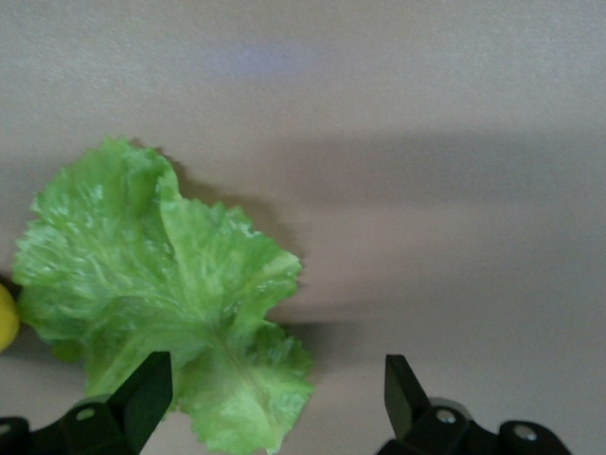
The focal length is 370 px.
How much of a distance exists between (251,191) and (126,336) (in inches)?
3.46

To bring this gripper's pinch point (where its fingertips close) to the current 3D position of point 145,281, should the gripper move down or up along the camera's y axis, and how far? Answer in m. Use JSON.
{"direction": "up", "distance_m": 0.037}

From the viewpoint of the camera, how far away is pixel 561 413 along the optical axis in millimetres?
210

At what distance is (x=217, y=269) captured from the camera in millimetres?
151

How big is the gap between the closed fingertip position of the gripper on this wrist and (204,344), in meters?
0.036

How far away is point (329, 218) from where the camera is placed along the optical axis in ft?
0.548

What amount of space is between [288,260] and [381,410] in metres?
0.109

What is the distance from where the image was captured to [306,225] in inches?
6.60

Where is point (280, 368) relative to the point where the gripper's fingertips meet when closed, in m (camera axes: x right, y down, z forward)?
(-0.001, 0.008, 0.013)

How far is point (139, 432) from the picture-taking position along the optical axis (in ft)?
0.398

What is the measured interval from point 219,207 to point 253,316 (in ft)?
0.179

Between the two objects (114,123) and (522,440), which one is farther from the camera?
(114,123)

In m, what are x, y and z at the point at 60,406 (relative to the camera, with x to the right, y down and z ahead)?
(-0.131, 0.094, 0.194)

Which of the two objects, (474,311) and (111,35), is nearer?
(111,35)

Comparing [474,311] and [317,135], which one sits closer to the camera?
[317,135]

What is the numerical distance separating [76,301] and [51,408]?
0.254 ft

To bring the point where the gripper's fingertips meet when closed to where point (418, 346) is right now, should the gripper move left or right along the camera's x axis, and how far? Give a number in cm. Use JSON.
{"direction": "right", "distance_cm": 7.0}

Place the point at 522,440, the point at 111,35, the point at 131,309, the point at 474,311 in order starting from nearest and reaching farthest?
the point at 522,440 < the point at 111,35 < the point at 131,309 < the point at 474,311

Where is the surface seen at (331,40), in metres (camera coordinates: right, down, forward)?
(0.011, -0.075, 0.144)

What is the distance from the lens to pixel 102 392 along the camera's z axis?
162mm

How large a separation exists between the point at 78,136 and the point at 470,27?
0.545 feet

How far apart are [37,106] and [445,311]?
0.205m

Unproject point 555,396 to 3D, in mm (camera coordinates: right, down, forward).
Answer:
(142, 95, 205)

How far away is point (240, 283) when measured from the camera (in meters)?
0.157

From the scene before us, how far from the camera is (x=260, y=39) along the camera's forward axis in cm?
14.3

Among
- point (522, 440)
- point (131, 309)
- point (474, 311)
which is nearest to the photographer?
point (522, 440)

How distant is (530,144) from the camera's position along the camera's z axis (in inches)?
6.32
